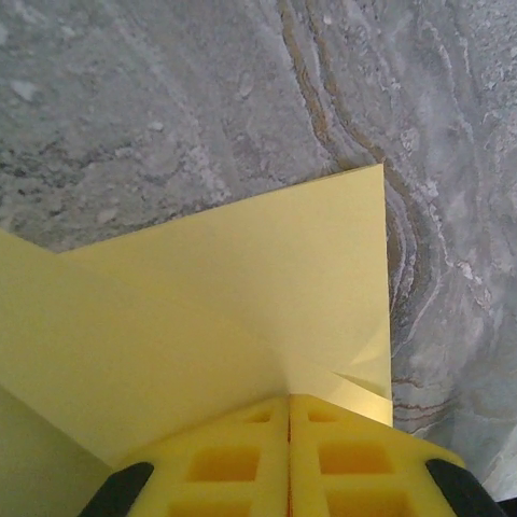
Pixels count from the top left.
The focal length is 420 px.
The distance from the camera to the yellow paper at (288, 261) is 8.4 centimeters.
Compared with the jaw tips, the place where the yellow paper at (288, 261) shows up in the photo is higher.
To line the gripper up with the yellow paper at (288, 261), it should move 0.0 centimeters to the right and 3.5 centimeters up.
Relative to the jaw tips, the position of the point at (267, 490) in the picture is lower.
